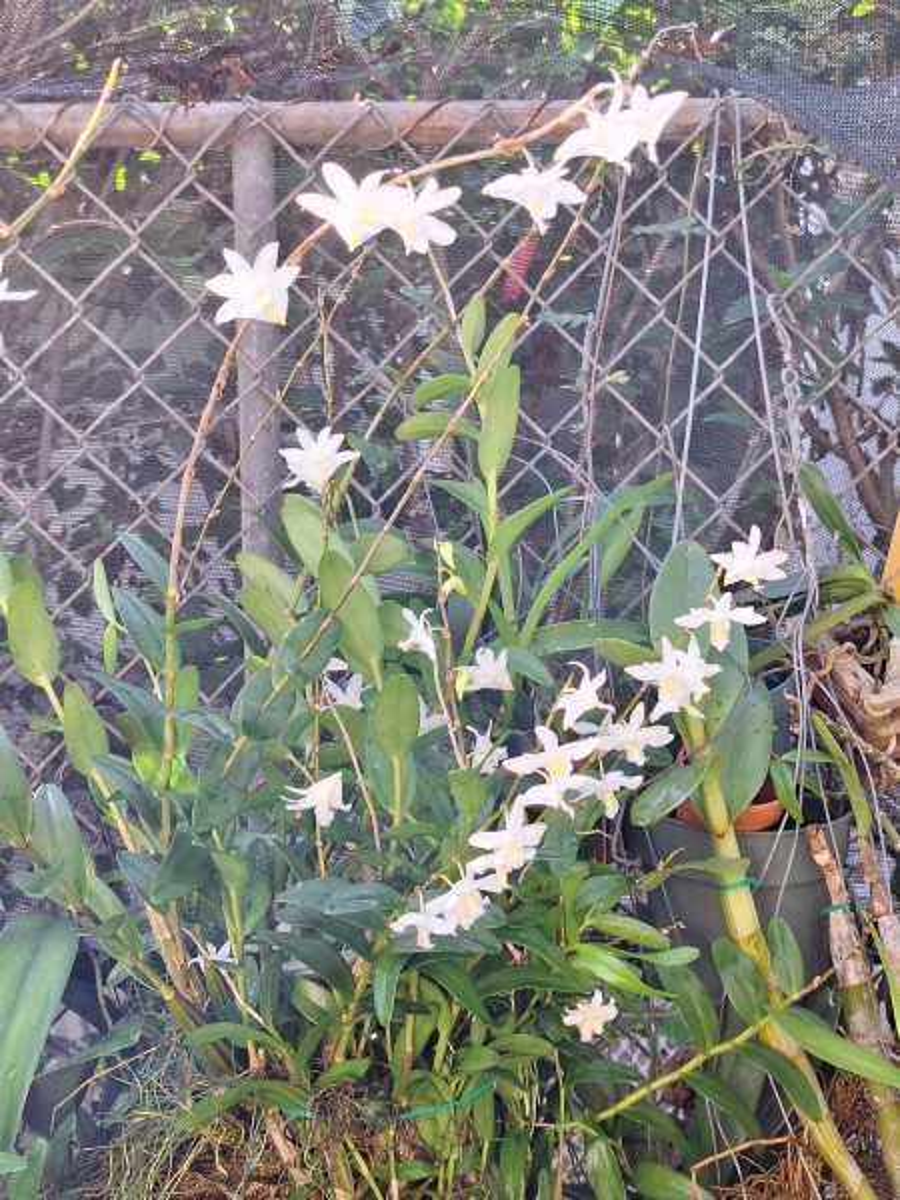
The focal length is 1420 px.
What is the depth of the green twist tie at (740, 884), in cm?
132.3
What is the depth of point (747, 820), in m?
1.387
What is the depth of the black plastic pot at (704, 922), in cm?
138.6
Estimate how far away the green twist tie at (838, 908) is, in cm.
136.4
